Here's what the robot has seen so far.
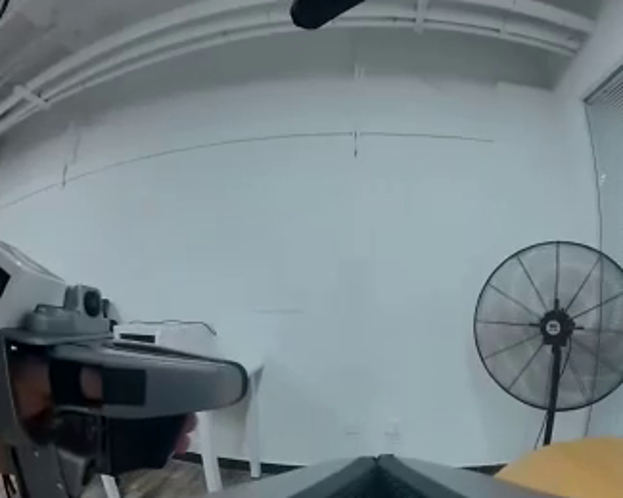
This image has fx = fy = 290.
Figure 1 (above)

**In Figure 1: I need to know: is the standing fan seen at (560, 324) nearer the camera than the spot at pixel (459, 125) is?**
Yes.

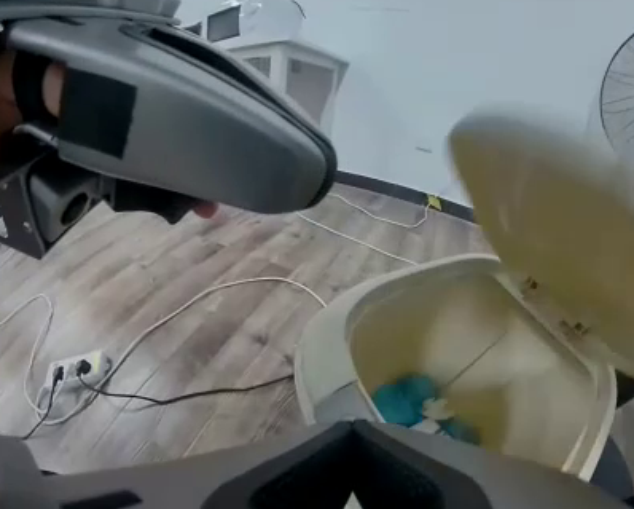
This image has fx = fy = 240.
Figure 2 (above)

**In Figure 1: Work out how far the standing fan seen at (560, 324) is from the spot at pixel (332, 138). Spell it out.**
One hundred seventy-one centimetres.

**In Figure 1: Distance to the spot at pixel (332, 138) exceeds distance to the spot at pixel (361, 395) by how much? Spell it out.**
Thirty centimetres.

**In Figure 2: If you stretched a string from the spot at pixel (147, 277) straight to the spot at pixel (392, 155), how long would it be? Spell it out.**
One hundred forty-seven centimetres.

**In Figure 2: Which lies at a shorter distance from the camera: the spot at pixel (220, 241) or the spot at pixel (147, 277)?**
The spot at pixel (147, 277).

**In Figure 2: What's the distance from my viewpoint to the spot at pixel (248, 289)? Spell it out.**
Seventy-nine centimetres.

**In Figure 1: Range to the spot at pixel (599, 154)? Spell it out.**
One hundred eighteen centimetres.

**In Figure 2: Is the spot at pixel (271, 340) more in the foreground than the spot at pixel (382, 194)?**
Yes.

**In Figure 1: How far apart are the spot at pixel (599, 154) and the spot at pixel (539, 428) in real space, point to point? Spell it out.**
One hundred eighty centimetres.

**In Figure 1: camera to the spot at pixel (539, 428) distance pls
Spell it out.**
One hundred twenty-eight centimetres.

